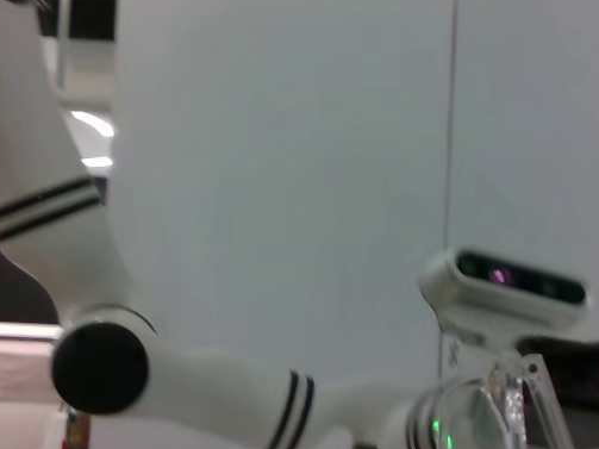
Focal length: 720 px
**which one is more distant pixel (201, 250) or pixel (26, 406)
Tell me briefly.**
Pixel (26, 406) is the farther one.

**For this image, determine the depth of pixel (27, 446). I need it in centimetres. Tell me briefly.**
It's about 289.8 centimetres away.

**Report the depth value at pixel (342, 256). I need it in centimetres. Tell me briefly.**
About 77.7 centimetres from the camera.

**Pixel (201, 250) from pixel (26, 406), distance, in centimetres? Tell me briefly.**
Somewhere around 291.6 centimetres.

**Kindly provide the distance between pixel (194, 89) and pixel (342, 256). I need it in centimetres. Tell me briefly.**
Approximately 24.3 centimetres.

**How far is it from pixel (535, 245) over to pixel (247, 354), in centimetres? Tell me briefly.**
The distance is about 33.0 centimetres.

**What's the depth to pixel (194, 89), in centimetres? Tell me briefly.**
Maybe 79.5 centimetres.

